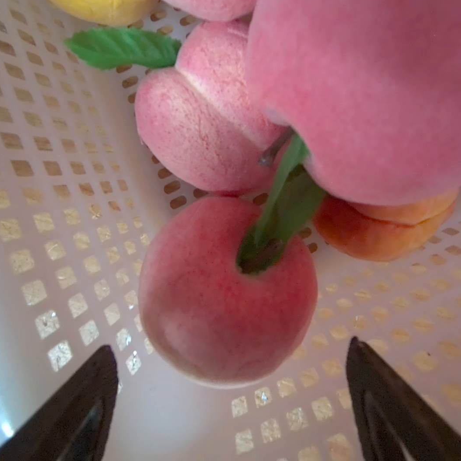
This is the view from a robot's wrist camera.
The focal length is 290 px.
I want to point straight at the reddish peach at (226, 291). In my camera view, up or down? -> Up.
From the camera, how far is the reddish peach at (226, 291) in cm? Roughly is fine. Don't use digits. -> Ten centimetres.
